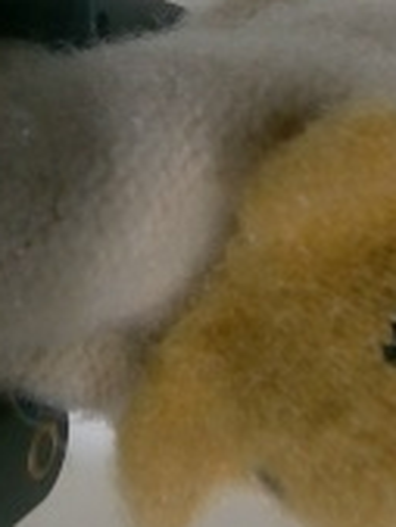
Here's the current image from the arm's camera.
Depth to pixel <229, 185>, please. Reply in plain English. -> About 0.065 m from the camera.
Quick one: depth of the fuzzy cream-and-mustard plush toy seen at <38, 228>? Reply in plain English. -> Its depth is about 0.062 m.
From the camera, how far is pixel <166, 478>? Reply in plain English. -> 0.071 m.
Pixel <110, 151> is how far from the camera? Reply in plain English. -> I'd estimate 0.062 m.
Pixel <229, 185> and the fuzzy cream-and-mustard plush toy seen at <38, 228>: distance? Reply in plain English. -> Around 0.018 m, point to point.
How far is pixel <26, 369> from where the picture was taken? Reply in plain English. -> That's 0.073 m.
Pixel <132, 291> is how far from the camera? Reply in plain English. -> Looks like 0.066 m.
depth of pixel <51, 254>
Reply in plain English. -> Close to 0.063 m.
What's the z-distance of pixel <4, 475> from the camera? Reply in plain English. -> Roughly 0.077 m.
